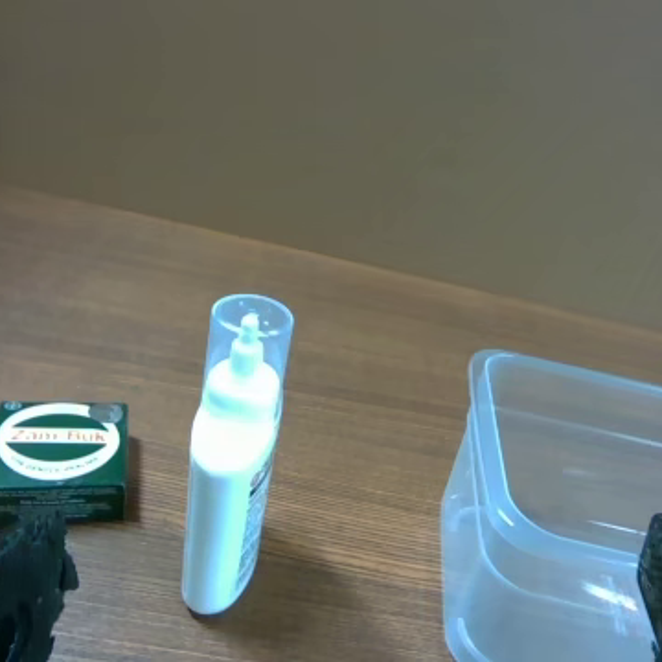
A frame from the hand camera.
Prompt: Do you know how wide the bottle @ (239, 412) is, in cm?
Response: Probably around 2.8 cm.

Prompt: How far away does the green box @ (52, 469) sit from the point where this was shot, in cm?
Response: Looks like 27.5 cm.

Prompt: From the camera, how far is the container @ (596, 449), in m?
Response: It's 0.328 m away.

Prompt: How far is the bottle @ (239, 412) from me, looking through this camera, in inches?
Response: Approximately 8.3 in.

